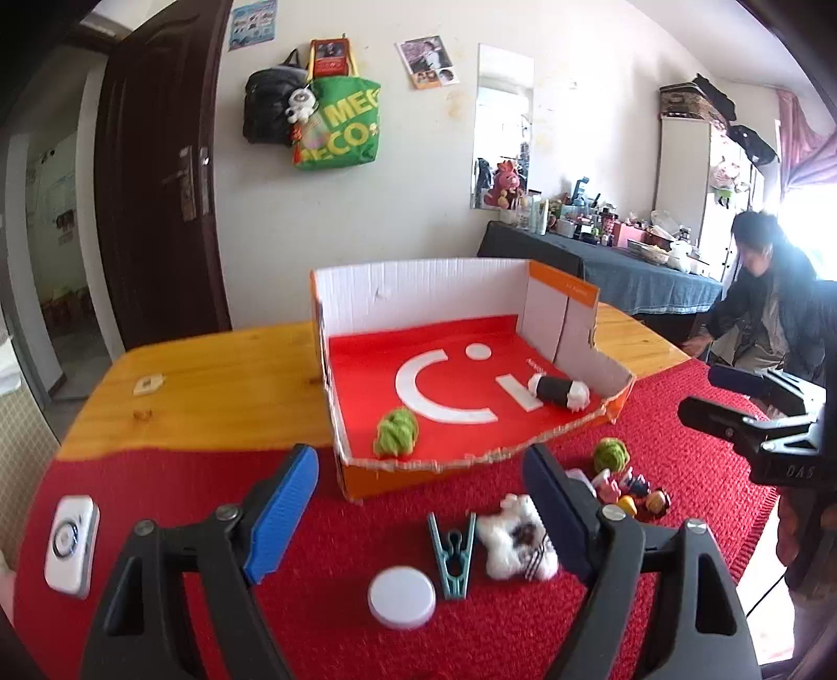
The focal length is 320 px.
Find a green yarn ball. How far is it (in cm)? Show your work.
Pixel: (397, 439)
Edges: (376, 428), (417, 437)
Apparent span = √((417 − 376)² + (437 − 428)²) = 42 px
True span ≈ 3.1 cm
Distance from the camera = focal length × true span ÷ apparent span = 320 × 3.1 ÷ 42 = 23.6 cm
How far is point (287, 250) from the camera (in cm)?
125.1
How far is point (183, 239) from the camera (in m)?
0.834
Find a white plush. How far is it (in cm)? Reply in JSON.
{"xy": [519, 539], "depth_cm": 17.7}
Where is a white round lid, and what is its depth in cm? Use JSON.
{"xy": [400, 597], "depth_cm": 14.4}
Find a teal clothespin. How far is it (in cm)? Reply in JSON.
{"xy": [452, 546], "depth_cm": 17.4}
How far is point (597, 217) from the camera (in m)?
1.244
